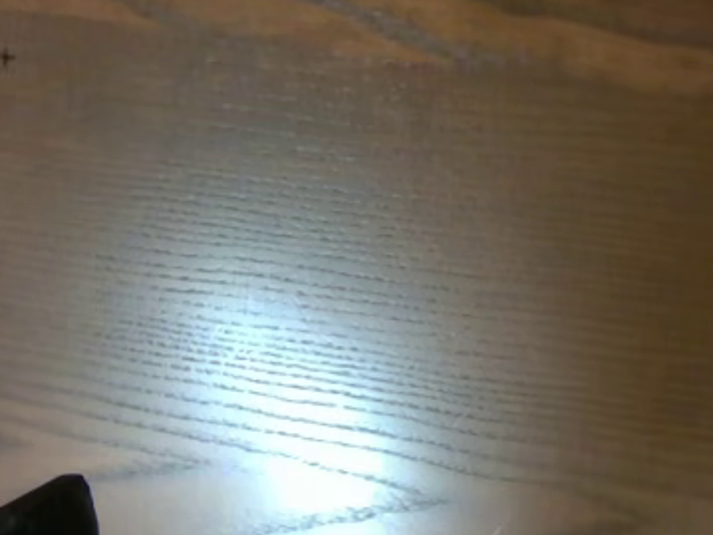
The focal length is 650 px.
Question: I'd like the distance from the camera to the spot at (x=318, y=178).
Answer: 9.8 inches from the camera.

Question: I'd like the distance from the camera to the spot at (x=215, y=494).
Answer: 11.5 inches from the camera.

Question: I'd like the distance from the camera to the spot at (x=292, y=146).
Answer: 9.7 inches from the camera.

